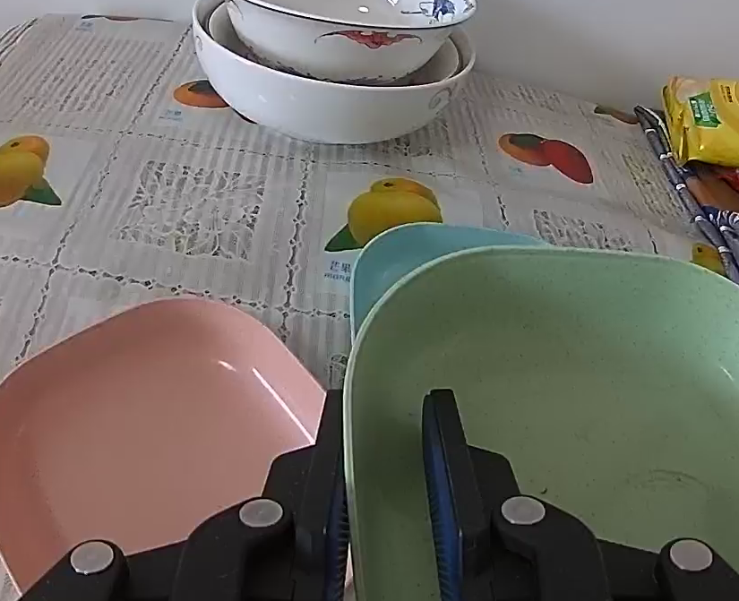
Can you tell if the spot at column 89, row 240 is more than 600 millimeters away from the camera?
No.
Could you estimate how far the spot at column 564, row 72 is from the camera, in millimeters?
492 millimeters.
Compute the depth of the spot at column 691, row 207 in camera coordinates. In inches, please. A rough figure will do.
16 inches.
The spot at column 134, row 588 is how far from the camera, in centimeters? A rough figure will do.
7 centimeters.
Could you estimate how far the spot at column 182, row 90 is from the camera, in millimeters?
366 millimeters.
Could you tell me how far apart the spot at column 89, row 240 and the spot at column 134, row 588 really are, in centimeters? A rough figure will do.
24 centimeters.
